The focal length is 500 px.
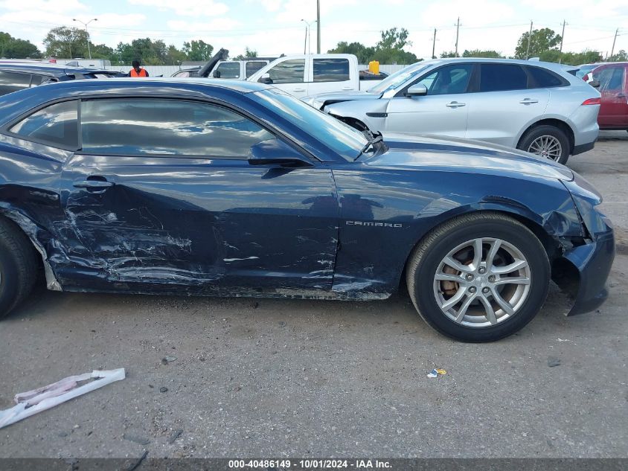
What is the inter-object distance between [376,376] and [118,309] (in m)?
1.92

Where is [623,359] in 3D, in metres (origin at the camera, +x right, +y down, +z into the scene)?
(1.82, 0.73, 2.92)

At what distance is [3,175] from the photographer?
3073mm

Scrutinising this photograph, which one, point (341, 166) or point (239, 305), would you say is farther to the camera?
point (239, 305)

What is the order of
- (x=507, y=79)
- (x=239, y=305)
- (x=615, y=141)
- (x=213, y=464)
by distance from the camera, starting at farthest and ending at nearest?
(x=615, y=141) → (x=507, y=79) → (x=239, y=305) → (x=213, y=464)

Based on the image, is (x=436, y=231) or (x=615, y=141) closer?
(x=436, y=231)

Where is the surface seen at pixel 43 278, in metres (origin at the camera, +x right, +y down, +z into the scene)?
(-2.08, 0.33, 3.82)

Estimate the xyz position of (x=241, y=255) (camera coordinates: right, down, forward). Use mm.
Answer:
(-446, 123, 3048)

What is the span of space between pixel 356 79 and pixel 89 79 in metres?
9.44

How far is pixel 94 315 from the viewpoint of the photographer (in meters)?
3.43

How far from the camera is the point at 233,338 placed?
3.15 meters

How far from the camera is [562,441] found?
2.27m

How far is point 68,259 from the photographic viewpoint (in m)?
3.19

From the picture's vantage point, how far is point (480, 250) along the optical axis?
2.97m

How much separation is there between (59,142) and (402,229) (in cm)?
223

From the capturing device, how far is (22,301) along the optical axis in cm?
345

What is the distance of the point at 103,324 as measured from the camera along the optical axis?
3.32 meters

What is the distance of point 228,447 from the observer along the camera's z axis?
224 centimetres

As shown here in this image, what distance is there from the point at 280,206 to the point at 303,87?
30.9 ft

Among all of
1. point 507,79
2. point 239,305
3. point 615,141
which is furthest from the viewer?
point 615,141

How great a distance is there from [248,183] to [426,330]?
58.8 inches

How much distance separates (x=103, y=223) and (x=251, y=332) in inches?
45.3

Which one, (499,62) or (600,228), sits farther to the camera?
(499,62)
